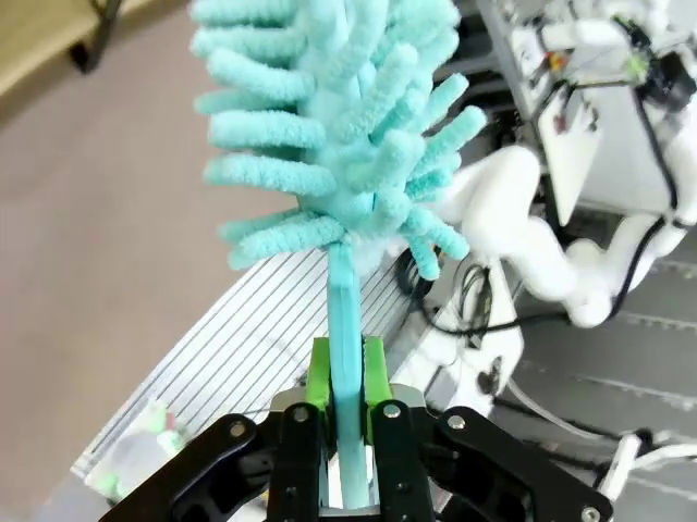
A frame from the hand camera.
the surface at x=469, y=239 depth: 0.717 m.
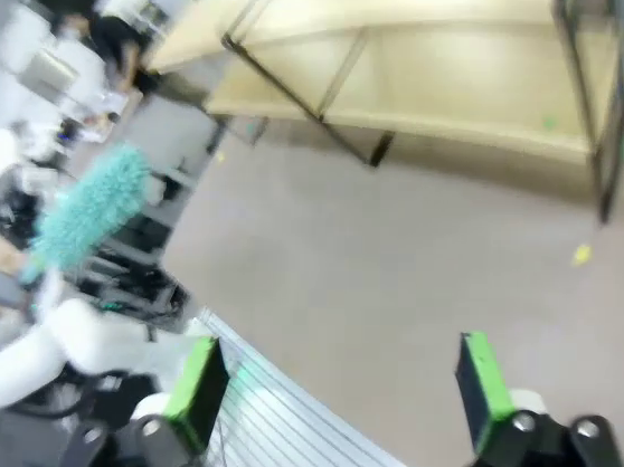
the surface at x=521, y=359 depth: 0.426 m.
